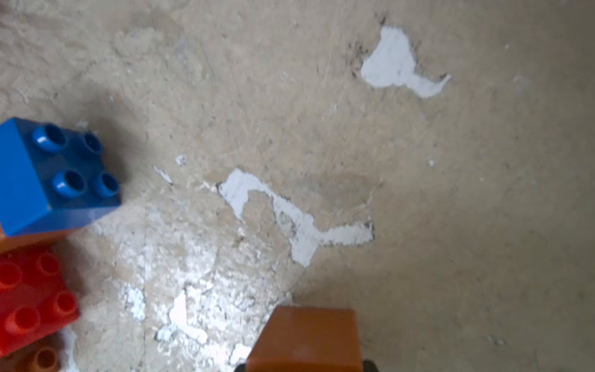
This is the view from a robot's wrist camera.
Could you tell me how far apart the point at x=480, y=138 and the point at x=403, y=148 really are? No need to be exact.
Around 0.03 meters.
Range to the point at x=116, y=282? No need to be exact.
Looks like 0.13 meters.
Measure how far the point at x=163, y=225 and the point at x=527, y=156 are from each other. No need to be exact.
roughly 0.14 meters
